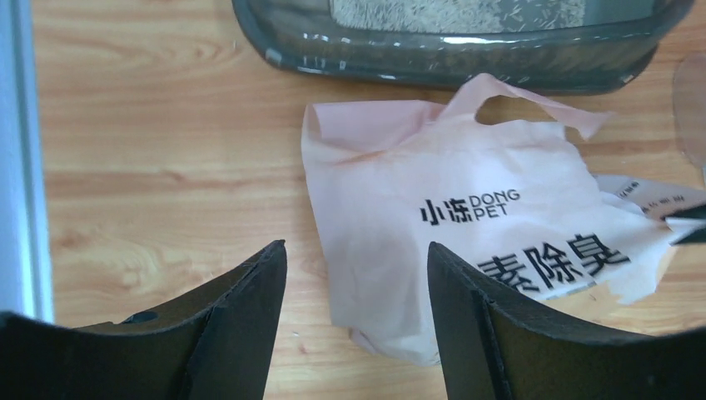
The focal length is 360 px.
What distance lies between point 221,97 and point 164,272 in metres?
0.168

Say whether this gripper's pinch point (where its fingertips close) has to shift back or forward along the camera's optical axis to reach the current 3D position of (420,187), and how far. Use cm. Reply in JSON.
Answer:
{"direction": "forward", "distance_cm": 4.6}

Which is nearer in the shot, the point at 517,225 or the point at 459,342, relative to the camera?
the point at 459,342

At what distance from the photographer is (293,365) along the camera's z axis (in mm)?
341

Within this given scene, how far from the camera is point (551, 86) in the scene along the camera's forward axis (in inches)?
11.22

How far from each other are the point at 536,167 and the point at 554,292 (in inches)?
2.94

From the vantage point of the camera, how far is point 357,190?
0.194m

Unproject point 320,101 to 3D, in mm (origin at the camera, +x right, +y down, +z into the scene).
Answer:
(-37, -96, 338)

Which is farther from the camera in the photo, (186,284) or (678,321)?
(678,321)

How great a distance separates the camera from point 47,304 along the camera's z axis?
0.318 m

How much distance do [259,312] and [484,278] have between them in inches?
2.70

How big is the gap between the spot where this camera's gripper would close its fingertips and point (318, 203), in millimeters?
55

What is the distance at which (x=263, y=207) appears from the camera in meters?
0.335

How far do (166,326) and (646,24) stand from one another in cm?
32.6

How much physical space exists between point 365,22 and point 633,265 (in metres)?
0.288

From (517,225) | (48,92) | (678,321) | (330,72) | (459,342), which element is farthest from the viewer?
(678,321)

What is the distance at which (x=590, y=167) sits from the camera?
0.367 m

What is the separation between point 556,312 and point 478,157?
0.129m

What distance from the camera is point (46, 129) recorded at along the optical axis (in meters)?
0.315

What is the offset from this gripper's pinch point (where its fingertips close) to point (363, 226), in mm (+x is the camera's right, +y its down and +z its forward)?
(3, -6, 40)

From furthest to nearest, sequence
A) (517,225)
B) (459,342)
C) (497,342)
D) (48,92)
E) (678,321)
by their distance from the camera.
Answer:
(678,321) > (48,92) > (517,225) > (459,342) > (497,342)

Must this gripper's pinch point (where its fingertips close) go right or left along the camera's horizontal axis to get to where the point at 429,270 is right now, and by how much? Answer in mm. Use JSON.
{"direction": "right", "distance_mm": 30}

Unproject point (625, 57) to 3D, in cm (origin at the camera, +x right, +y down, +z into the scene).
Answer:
(20.0, -10.9, 26.7)

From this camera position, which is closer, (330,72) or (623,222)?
(623,222)

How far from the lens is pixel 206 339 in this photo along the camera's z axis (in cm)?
7.0

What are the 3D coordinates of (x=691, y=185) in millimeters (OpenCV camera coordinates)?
(355, -19, 380)

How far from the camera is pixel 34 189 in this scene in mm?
315
